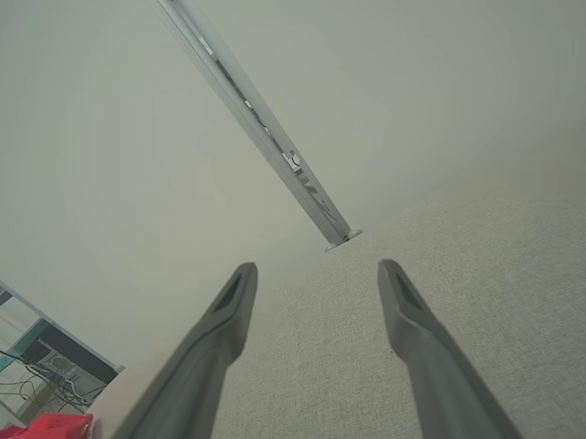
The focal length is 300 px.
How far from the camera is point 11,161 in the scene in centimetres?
80.1

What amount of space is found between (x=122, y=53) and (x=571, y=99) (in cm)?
94.0

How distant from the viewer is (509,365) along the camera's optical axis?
0.610 feet

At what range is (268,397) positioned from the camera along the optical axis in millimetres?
295

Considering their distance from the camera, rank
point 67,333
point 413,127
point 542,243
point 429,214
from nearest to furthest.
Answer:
1. point 542,243
2. point 429,214
3. point 413,127
4. point 67,333

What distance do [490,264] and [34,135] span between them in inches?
38.56

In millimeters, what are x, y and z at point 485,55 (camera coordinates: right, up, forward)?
(379, 324, 586)

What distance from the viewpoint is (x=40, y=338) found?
1.57 metres

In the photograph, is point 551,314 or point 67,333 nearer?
point 551,314

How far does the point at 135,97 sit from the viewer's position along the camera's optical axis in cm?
70.4

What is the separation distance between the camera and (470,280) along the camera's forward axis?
26.1 centimetres

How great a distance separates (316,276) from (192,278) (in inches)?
22.60

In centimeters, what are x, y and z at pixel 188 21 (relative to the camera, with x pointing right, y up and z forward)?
(-20.5, 39.0, 63.3)

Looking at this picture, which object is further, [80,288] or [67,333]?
[67,333]

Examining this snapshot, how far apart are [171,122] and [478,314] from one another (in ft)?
2.34

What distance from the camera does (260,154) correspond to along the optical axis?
28.79 inches

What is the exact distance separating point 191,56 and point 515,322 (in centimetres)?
71.1

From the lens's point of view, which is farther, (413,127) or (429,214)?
(413,127)

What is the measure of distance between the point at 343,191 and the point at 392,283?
2.203ft

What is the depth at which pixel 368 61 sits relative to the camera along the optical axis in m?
0.62

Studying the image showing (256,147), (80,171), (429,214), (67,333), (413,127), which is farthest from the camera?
(67,333)

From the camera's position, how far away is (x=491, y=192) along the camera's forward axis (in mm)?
357

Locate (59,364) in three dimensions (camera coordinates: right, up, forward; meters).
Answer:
(-1.266, -0.788, 1.621)
